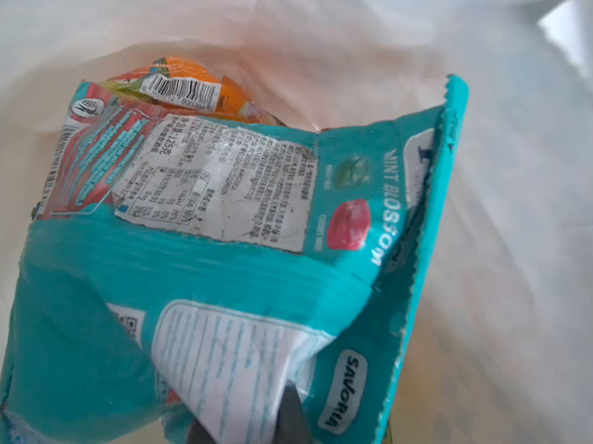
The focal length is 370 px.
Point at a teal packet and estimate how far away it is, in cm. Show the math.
Pixel: (231, 238)
Edge pixels: (28, 237), (412, 323)
Size in the image = √((412 − 28)² + (323 − 237)²) = 394 px
Real size ≈ 11.0 cm
Depth = focal length × real size ÷ size in the image = 370 × 11.0 ÷ 394 = 10.3 cm
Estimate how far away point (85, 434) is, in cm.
9.8
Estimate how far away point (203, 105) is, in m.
0.144
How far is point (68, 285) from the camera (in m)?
0.102
